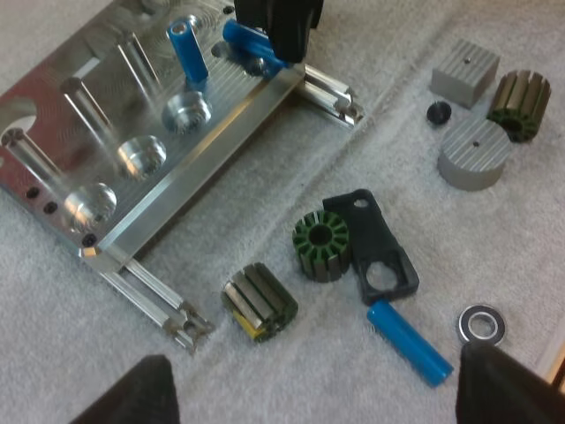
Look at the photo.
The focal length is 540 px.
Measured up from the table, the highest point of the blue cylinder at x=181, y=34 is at 10.4 centimetres.
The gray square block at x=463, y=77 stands 2.9 centimetres high.
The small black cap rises 1.6 centimetres from the table.
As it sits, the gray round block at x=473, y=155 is 2.9 centimetres tall.
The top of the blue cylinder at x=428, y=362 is 1.6 centimetres above the table.
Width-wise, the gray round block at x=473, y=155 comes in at 4.6 centimetres.
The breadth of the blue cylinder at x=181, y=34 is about 1.7 centimetres.
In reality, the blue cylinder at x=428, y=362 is 1.7 centimetres wide.
